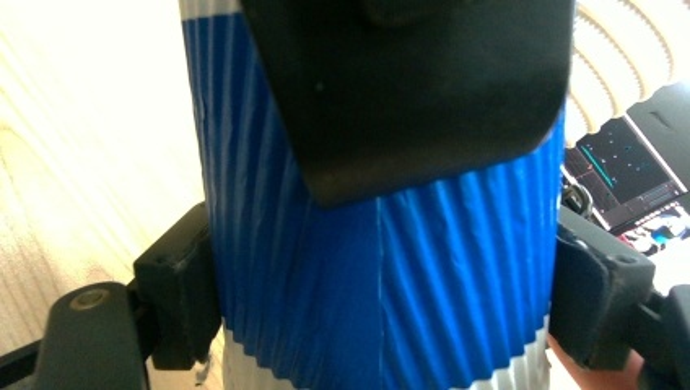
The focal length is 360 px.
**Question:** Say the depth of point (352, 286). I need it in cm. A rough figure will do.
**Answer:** I'd estimate 5 centimeters.

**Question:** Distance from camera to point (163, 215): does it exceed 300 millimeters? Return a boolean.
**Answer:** False

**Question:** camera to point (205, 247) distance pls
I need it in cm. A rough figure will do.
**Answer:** The camera is 7 centimeters from point (205, 247).

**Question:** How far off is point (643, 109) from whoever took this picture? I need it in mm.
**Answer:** The depth is 2311 millimeters.

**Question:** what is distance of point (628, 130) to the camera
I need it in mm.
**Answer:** About 1565 millimeters.

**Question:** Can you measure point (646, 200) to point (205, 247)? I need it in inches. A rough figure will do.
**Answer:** Roughly 81 inches in a straight line.

